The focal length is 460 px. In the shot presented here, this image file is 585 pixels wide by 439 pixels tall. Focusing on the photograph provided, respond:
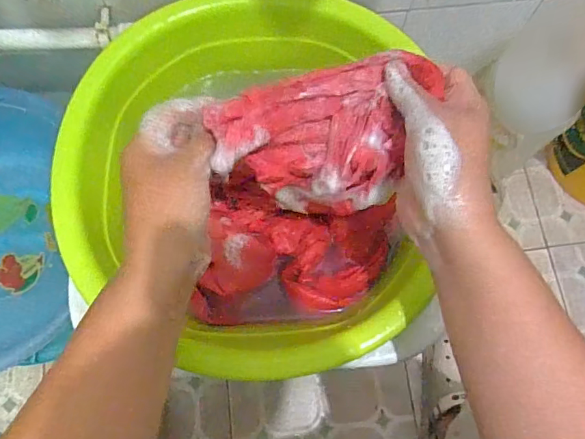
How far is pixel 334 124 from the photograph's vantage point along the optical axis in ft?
0.999

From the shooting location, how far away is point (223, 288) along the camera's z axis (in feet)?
1.318

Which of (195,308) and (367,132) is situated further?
(195,308)

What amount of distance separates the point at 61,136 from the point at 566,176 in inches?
31.82

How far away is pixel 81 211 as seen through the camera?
1.247 feet

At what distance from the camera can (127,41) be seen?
410 millimetres

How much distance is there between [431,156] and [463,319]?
9.8cm

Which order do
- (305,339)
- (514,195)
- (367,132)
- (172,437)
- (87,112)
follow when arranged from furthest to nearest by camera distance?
1. (514,195)
2. (172,437)
3. (87,112)
4. (305,339)
5. (367,132)

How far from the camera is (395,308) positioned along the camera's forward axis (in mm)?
355

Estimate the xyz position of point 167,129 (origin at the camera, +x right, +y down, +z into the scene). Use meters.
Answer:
(-0.084, -0.060, 0.311)

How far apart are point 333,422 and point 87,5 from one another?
69.5 centimetres

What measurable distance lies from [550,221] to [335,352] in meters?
0.678

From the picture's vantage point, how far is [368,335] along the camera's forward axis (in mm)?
349

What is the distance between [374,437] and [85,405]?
613 millimetres

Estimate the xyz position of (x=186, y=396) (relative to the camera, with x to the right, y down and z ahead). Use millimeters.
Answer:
(-172, 286, 752)

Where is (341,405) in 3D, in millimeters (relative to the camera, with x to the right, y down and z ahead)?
(80, 305, 760)

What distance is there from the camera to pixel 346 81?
0.308 meters

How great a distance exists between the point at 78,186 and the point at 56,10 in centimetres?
30.6

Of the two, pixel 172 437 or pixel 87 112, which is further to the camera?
pixel 172 437

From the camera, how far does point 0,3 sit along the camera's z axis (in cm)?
54.7

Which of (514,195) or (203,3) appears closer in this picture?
(203,3)

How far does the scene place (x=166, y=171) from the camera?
28.4 cm

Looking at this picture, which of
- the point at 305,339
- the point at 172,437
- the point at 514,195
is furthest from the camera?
the point at 514,195
